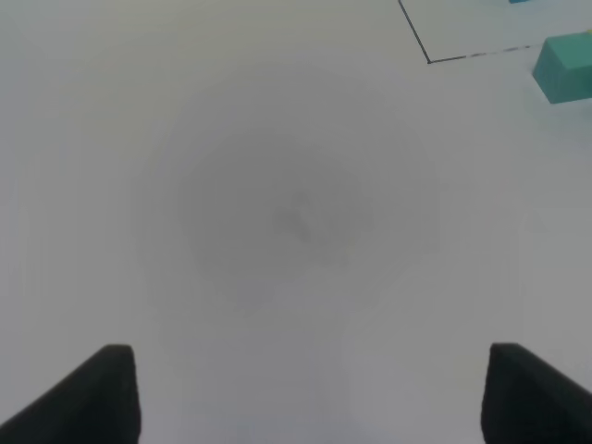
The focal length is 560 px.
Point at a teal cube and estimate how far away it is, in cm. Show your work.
Position in the image: (565, 67)
Edge pixels: (562, 35), (562, 102)
Size in pixels = 102 − 35 = 67 px
Actual size ≈ 5.6 cm
Depth = focal length × actual size / size in pixels = 560 × 5.6 / 67 = 46.8 cm
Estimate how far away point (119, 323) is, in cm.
38.3
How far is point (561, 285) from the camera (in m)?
0.38
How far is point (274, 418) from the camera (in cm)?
34.1
